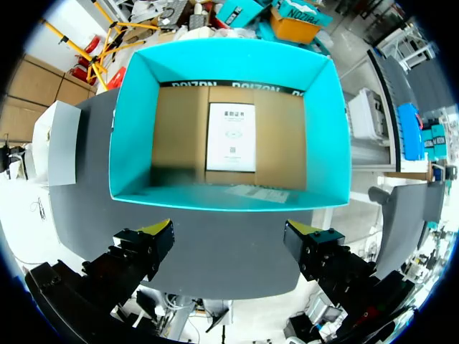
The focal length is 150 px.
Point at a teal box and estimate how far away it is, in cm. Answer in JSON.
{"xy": [160, 64], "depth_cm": 24.5}
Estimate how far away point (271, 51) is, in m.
0.215
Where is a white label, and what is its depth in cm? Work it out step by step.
Location: (232, 150)
Endpoints: (208, 136), (254, 138)
Size in pixels = sqrt((254 - 208)^2 + (138 - 136)^2) = 46 px
Real size: about 10.9 cm
Distance from the camera = focal length * real size / size in pixels = 150 * 10.9 / 46 = 35.5 cm
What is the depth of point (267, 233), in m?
0.353
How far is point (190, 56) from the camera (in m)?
0.235
